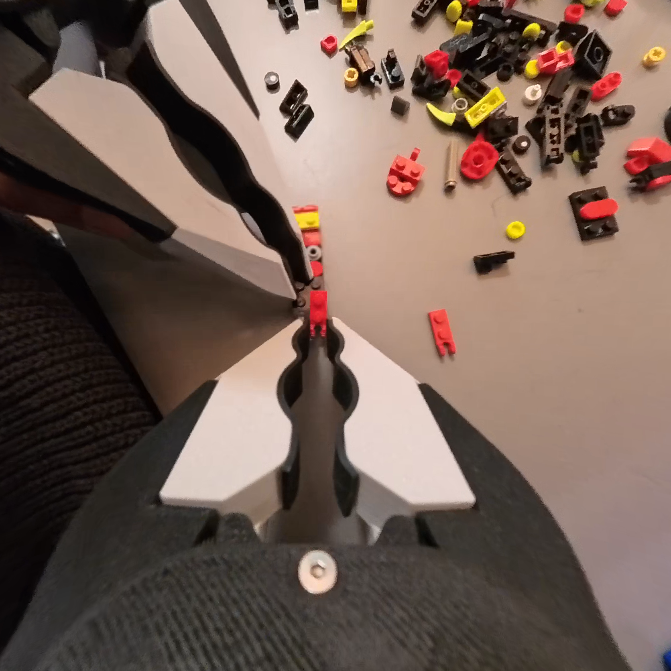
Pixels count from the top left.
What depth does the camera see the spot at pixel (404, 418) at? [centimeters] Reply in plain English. About 8.3 centimeters from the camera.
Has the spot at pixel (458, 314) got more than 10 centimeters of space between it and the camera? yep
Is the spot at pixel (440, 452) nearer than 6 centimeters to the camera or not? nope
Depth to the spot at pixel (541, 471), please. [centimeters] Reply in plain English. Maybe 15.5 centimeters.
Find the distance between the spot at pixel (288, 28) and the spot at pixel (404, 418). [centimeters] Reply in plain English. Somewhere around 22.4 centimeters.
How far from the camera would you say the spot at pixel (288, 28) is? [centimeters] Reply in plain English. Estimated at 18.7 centimeters.
